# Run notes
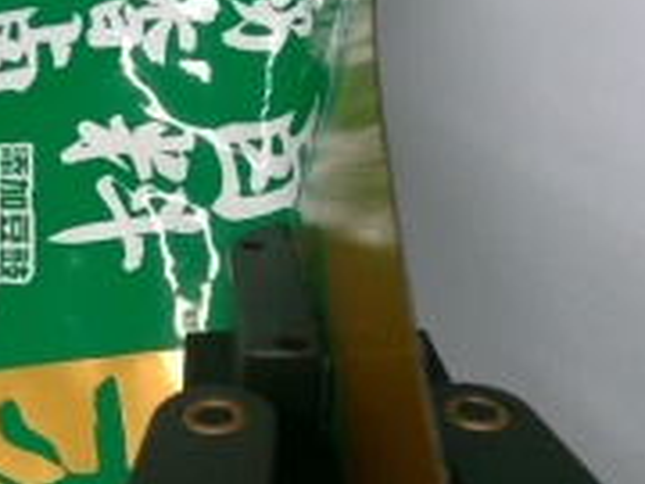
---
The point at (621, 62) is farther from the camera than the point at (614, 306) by 0.9 inches.
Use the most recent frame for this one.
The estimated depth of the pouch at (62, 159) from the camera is 5.3 inches.
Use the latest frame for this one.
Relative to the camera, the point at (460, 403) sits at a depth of 3.0 inches.
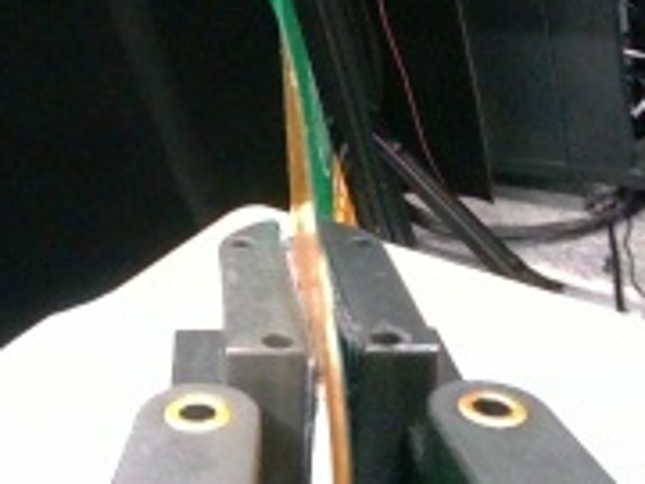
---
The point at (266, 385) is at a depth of 3.0 inches.
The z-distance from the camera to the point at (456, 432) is 2.7 inches.
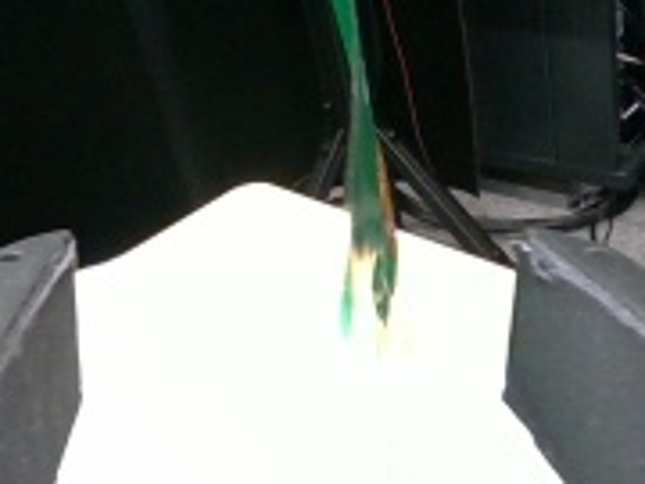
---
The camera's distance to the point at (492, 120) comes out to 70.8 inches.
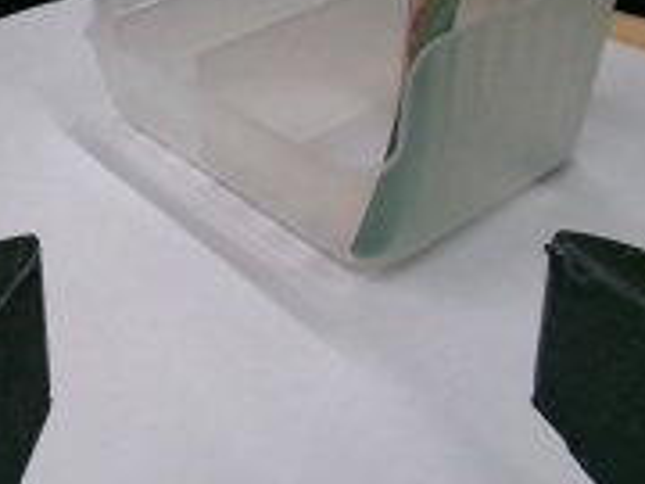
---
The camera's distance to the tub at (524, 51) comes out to 10.8 inches.
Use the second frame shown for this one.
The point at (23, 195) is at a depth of 47.8 inches.
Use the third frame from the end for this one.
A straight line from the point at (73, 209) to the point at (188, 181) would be 9.4 inches long.
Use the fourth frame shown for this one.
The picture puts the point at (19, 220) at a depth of 13.5 inches.
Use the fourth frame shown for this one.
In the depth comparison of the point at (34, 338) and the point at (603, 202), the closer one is the point at (34, 338).
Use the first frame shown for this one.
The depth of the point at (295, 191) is 4.5 inches.
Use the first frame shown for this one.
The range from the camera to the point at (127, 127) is 5.4 inches.
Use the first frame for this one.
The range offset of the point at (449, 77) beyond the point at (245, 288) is 2.4 inches.
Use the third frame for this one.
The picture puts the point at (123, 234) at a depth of 55.8 inches.
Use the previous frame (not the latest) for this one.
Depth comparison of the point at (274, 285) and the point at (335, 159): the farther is the point at (335, 159).
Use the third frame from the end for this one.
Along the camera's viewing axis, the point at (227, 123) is 58.3 inches out.
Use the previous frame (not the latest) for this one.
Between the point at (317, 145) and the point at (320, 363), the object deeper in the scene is the point at (317, 145).
